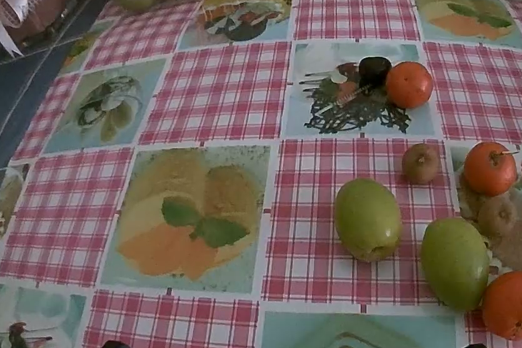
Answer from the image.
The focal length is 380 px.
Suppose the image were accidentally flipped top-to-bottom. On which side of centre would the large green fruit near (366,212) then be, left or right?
right
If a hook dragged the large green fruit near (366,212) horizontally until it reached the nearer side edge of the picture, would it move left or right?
right
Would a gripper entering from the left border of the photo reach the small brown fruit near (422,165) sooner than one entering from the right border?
no
